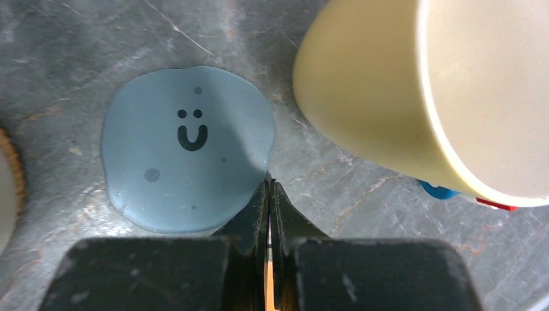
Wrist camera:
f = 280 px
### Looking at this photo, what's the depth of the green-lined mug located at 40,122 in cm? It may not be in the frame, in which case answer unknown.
unknown

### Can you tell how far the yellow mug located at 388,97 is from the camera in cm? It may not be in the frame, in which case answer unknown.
6.3 cm

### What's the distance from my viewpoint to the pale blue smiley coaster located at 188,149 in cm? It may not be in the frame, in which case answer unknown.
13.9 cm

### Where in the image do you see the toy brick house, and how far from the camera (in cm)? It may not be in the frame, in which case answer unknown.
unknown

